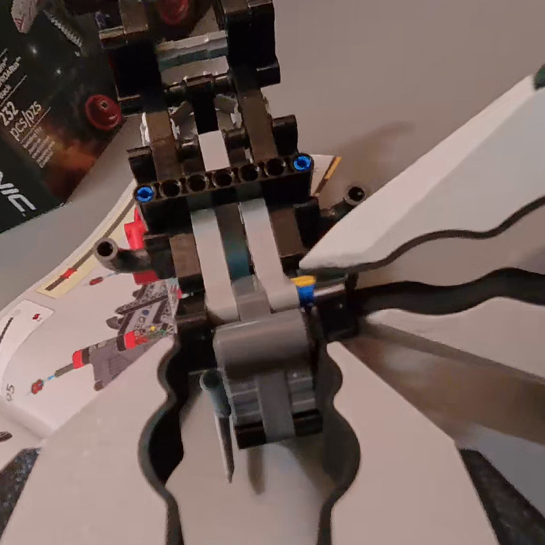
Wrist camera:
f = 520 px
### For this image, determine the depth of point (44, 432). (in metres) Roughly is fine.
I'd say 0.22 m.

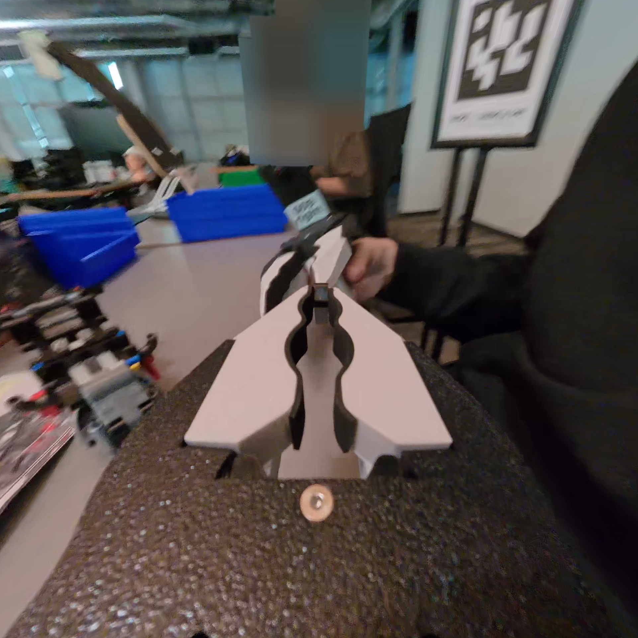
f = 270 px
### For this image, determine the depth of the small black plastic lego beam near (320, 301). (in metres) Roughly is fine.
I'd say 0.14 m.

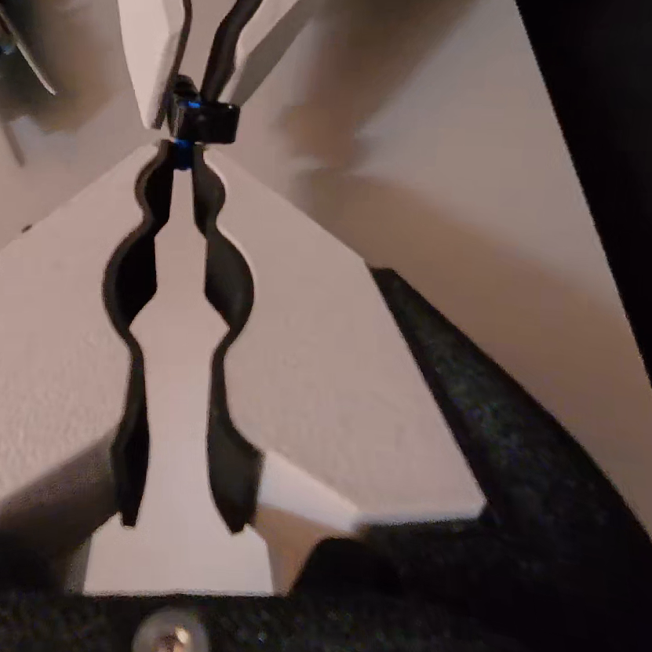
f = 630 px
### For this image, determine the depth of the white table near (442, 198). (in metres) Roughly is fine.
I'd say 0.18 m.

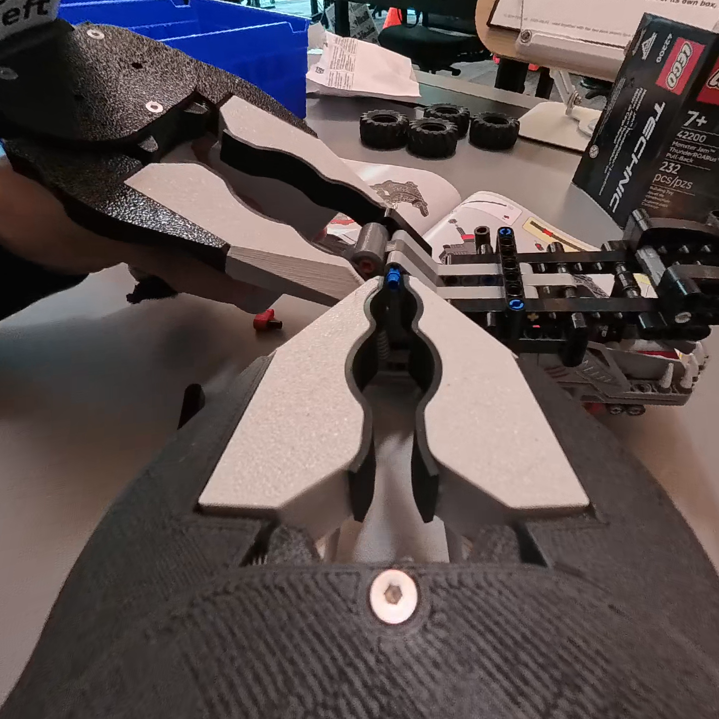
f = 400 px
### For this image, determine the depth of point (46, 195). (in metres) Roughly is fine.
I'd say 0.17 m.

